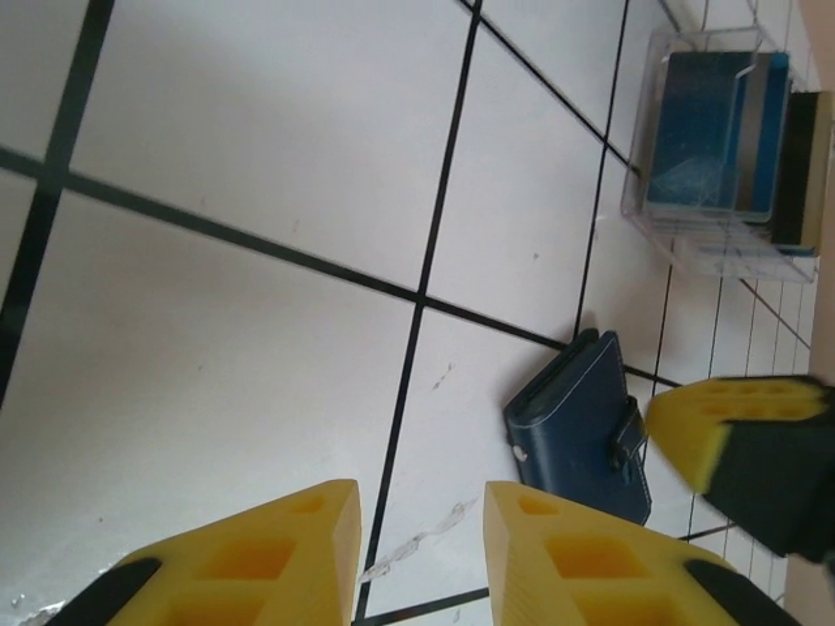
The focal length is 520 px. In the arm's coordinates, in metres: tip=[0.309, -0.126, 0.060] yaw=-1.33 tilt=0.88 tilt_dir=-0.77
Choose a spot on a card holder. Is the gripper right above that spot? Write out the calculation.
Card holder: pixel (576, 424)
Spot straight below the gripper: (274, 445)
Offset right in the picture ~ 0.123 m
Offset up in the picture ~ -0.013 m (measured parallel to the ground, though from here the point appears above the landing spot)
Picture right, in the arm's axes = (cos(yaw), sin(yaw)) = (cos(-1.33), sin(-1.33)) = (0.238, -0.971)
Picture up, in the arm's axes = (-sin(yaw), cos(yaw)) = (0.971, 0.238)
Move = offset right * picture right + offset up * picture up = 0.123 * (0.238, -0.971) + (-0.013) * (0.971, 0.238) = (0.017, -0.123) m
New position = tip + move = (0.309, -0.126) + (0.017, -0.123) = (0.326, -0.249) m
Length of the move = sqrt(0.017**2 + (-0.123)**2) = 0.124 m
Lined up (within 0.02 m)? 0.124 >= 0.02, so no
